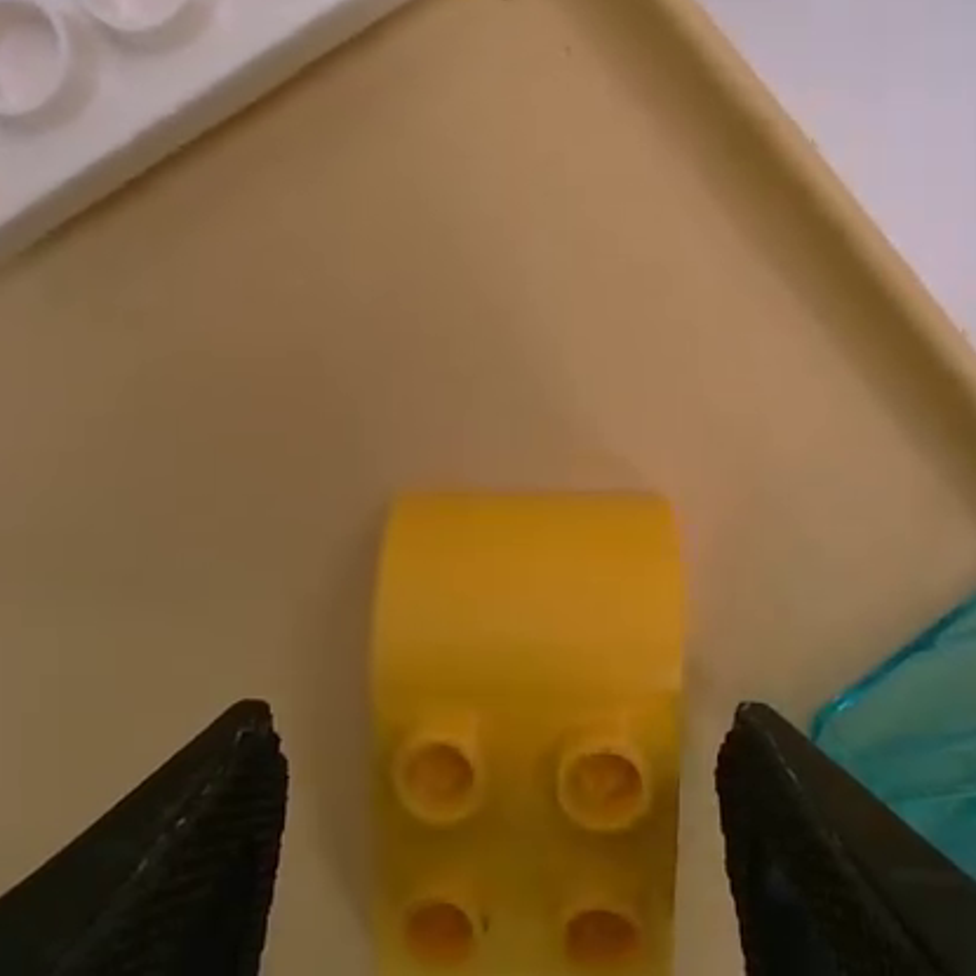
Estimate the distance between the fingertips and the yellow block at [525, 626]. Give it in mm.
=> 19 millimetres
